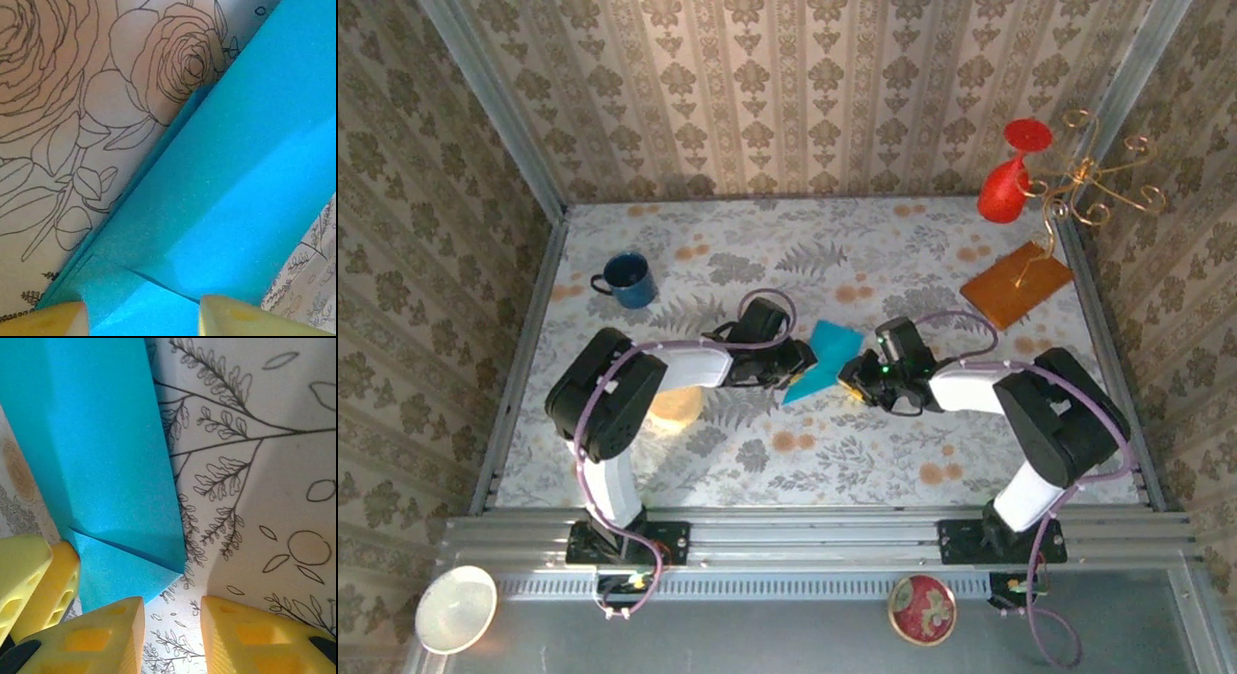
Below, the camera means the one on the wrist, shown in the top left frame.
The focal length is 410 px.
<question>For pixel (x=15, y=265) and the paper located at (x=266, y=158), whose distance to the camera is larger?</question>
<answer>the paper located at (x=266, y=158)</answer>
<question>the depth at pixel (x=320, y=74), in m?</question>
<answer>about 0.121 m</answer>
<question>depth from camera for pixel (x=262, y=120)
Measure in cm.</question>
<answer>about 11.0 cm</answer>
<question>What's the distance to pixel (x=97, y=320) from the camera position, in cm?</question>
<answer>about 9.4 cm</answer>
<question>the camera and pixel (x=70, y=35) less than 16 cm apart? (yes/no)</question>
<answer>yes</answer>
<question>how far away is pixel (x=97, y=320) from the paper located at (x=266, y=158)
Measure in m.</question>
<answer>about 0.063 m</answer>
